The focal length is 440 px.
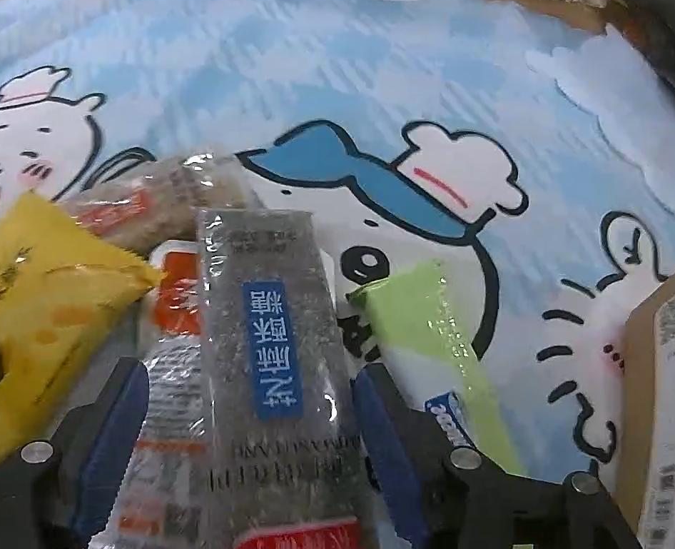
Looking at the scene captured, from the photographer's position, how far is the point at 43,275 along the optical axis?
127mm

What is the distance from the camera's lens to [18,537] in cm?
4.6

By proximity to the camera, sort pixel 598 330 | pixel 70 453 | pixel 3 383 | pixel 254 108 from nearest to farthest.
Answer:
pixel 70 453 < pixel 3 383 < pixel 598 330 < pixel 254 108

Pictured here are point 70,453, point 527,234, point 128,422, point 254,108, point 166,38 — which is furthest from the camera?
point 166,38

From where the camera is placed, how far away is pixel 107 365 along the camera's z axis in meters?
0.13

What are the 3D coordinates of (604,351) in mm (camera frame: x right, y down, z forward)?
(107, 30, 149)

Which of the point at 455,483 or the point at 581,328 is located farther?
the point at 581,328

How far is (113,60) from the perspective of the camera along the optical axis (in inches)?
9.35

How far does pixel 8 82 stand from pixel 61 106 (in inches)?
3.35

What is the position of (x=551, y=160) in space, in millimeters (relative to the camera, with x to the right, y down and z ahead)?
(112, -55, 200)

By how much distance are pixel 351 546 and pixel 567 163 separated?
0.20 metres

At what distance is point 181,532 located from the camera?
0.323 feet

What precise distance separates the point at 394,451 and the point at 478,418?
48mm

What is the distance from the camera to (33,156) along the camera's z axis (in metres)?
0.19

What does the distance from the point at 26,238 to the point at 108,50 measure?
187 millimetres

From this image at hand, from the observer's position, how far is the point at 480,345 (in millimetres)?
150

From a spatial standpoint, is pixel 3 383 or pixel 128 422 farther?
pixel 3 383

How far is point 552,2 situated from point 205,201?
0.37 m

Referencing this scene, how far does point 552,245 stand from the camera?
17.3 cm

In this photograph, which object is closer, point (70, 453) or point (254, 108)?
point (70, 453)

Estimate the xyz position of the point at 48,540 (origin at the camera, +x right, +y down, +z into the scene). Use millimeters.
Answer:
(-44, 45, 51)

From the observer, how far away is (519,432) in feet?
0.44

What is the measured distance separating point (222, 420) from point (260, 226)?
0.223 ft
